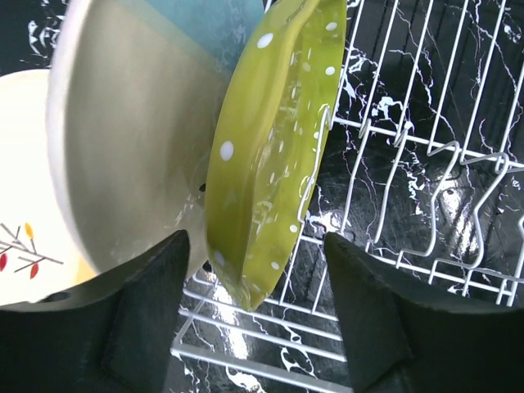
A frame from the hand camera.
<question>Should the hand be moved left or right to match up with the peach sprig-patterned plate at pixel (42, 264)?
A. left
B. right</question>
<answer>A. left</answer>
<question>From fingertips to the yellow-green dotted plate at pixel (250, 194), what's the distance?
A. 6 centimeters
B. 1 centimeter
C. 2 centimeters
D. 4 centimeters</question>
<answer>D. 4 centimeters</answer>
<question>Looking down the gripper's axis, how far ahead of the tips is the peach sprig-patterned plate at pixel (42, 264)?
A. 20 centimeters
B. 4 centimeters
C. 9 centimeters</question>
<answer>B. 4 centimeters</answer>
